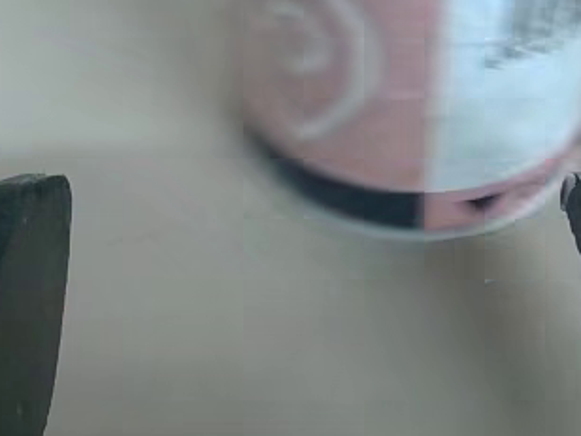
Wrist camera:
Find how much deeper the spot at column 464, row 219 is than the spot at column 578, row 25 in this image.
-> 2.2 cm
Can you tell how far the spot at column 536, row 346 is from the camera?
1. 11.0 cm
2. 7.6 cm
-> 1
Determine the distance from the spot at column 183, row 263 to the spot at column 536, row 346.
1. 5.7 cm
2. 9.2 cm
-> 1
Has the spot at column 368, row 199 got more than 20 cm of space between it and the camera?
1. No
2. Yes
-> 1
Tell me how far into the scene the spot at column 183, row 263 sits, measured from the camera.
1. 12.7 cm
2. 36.0 cm
3. 7.5 cm
4. 21.4 cm
-> 1
Depth estimate for the spot at column 538, row 316, please.
1. 3.1 cm
2. 5.9 cm
3. 11.4 cm
4. 1.6 cm
-> 3
